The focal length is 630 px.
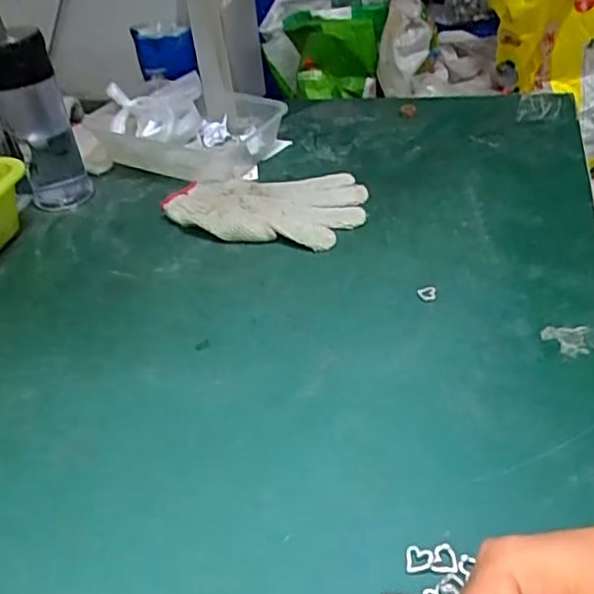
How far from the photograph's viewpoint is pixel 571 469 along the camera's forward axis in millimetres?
374

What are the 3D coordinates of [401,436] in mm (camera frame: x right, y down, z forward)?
(68, 91, 410)

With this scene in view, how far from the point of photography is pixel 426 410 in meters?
0.425

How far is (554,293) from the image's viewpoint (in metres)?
0.498

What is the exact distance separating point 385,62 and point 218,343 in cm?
140.2

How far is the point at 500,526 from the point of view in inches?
13.87

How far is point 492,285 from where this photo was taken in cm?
51.8

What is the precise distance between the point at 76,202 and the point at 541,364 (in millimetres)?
543

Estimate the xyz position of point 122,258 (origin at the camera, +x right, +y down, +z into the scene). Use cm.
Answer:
(-17.4, -3.9, 62.8)

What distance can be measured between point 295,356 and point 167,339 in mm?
112

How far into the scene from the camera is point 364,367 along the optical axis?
467 millimetres

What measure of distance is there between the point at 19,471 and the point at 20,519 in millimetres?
42

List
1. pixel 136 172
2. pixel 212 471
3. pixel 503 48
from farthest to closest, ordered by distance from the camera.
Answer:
pixel 503 48, pixel 136 172, pixel 212 471

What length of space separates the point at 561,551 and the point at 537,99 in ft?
2.271

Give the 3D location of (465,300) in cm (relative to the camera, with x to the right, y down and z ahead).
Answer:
(13.6, 0.3, 50.6)

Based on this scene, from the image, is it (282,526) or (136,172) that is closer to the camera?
(282,526)

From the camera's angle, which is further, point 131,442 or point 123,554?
point 131,442

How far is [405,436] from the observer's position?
410 mm

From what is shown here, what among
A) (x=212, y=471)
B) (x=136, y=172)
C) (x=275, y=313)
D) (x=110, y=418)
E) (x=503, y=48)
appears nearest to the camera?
(x=212, y=471)

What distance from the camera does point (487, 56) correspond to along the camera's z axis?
1807 mm

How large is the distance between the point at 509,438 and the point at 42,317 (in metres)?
0.412

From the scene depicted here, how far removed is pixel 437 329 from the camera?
480 mm

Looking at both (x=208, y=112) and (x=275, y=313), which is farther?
(x=208, y=112)
